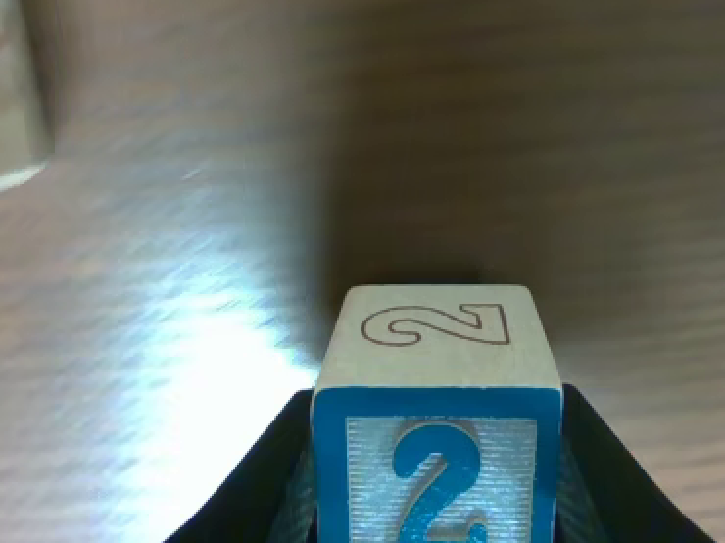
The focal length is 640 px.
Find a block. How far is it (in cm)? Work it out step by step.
Location: (437, 393)
Endpoints: (312, 423), (559, 423)
Apparent span = 559 − 312 = 247 px
True span ≈ 2.8 cm
Depth = focal length × true span ÷ apparent span = 640 × 2.8 ÷ 247 = 7.3 cm
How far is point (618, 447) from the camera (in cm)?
6.7
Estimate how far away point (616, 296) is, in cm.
10.8
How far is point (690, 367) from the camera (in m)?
0.110
